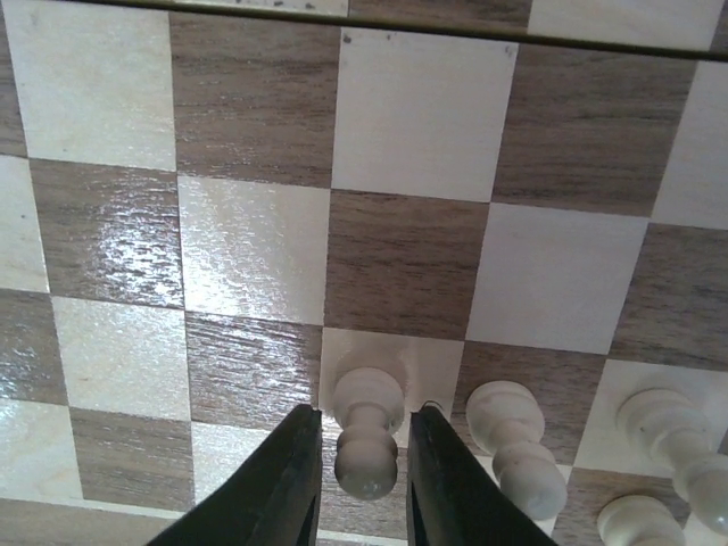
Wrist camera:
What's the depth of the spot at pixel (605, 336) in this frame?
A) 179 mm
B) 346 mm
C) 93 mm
C) 93 mm
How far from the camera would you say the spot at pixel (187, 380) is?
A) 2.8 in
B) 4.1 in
B) 4.1 in
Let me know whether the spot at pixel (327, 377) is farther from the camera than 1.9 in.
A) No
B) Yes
B) Yes
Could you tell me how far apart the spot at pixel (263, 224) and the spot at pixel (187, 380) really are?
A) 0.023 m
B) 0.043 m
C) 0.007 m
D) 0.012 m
B) 0.043 m
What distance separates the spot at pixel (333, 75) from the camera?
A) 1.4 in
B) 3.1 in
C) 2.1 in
B) 3.1 in
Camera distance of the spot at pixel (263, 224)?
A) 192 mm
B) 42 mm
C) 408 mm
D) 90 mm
D) 90 mm
